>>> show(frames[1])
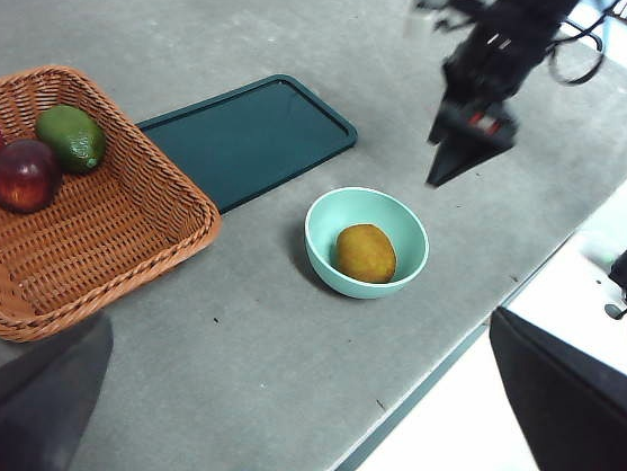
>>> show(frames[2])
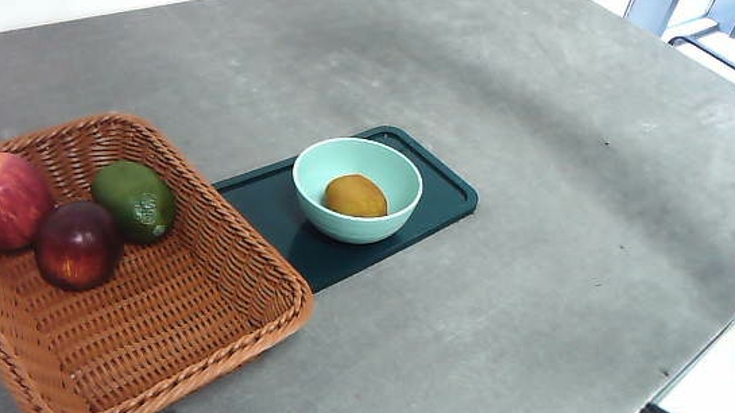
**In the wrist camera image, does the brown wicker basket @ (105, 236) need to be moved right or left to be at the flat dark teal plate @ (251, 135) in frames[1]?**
Right

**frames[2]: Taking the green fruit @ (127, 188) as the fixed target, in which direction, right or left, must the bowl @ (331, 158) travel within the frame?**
Left

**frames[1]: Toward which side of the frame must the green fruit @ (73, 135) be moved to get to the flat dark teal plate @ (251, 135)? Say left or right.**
Right

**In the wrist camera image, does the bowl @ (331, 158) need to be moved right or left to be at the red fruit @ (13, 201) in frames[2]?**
Left

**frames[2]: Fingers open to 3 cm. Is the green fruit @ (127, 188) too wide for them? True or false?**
True

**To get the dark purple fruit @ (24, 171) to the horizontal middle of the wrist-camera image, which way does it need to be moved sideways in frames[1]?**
Right

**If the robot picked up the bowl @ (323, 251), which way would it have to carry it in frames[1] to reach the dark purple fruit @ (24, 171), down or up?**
Up

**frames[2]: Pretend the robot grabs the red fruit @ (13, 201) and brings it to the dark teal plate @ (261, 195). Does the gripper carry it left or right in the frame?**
Right

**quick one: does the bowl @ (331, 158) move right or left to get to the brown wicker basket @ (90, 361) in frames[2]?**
Left

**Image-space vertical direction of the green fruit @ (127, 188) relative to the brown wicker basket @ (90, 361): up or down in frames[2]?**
Up

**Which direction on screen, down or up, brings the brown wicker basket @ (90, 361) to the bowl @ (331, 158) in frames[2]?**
Up

